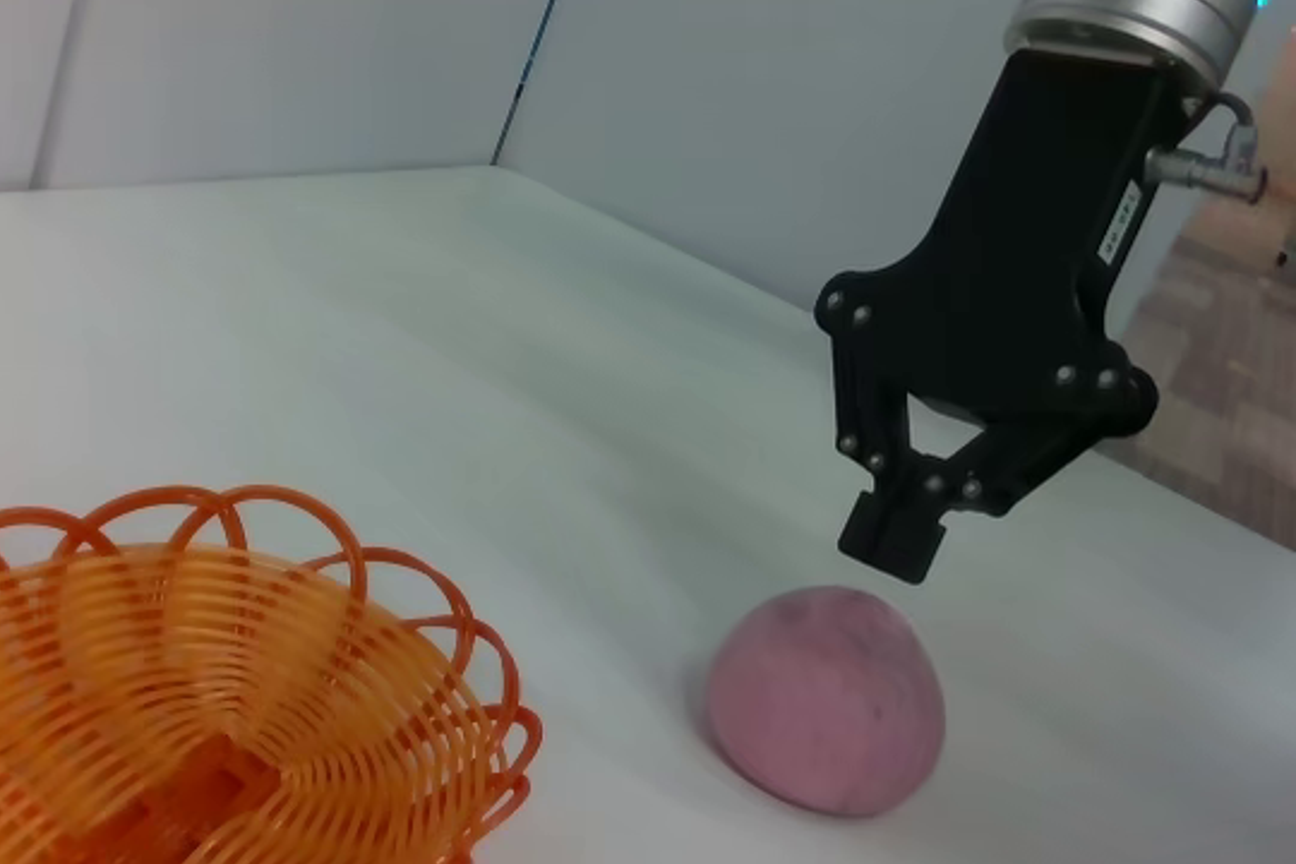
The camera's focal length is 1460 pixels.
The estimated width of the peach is 6.4 cm.
